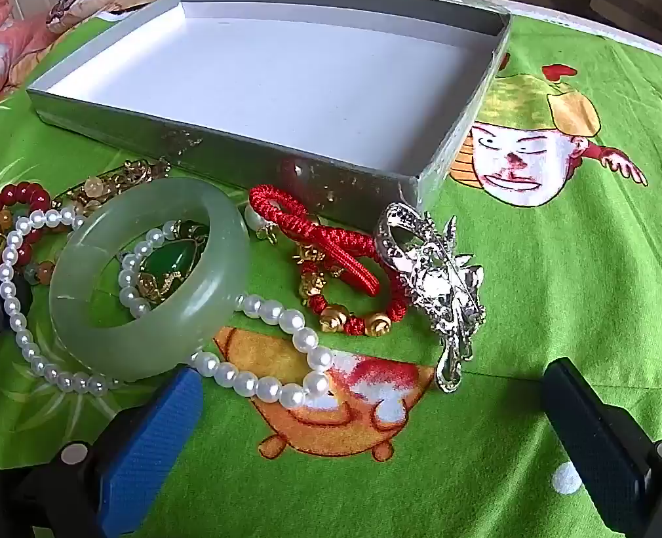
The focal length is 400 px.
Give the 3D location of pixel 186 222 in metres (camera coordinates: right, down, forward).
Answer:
(-0.056, -0.018, 0.149)

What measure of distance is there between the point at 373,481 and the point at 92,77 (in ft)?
1.051

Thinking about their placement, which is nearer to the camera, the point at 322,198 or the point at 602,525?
the point at 602,525

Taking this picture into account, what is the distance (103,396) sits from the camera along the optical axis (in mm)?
118

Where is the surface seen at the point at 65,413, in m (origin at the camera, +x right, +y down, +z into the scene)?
(-0.096, 0.052, 0.115)

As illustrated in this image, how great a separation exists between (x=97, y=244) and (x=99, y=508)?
0.111 m

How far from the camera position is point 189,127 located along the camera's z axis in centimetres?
14.7

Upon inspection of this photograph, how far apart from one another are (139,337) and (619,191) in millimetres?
197

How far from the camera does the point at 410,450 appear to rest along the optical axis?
0.102m

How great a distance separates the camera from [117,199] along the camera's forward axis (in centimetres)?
14.4

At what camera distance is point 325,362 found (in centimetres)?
11.8

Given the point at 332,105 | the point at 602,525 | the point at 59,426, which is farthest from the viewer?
the point at 332,105

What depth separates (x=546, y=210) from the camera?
14.4 cm

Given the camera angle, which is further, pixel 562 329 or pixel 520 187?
pixel 520 187

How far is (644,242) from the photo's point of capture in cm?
12.9

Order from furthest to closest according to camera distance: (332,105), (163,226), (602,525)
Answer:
(332,105) > (163,226) > (602,525)

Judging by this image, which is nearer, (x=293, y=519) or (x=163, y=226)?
(x=293, y=519)

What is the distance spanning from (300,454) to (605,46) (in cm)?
35.2

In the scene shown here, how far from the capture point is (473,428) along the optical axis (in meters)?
0.103

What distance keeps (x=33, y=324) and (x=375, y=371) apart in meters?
0.142

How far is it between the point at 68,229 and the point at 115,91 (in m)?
0.131

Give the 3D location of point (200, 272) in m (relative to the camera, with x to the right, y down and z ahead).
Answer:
(-0.038, 0.001, 0.114)

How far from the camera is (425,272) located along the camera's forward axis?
11.8cm
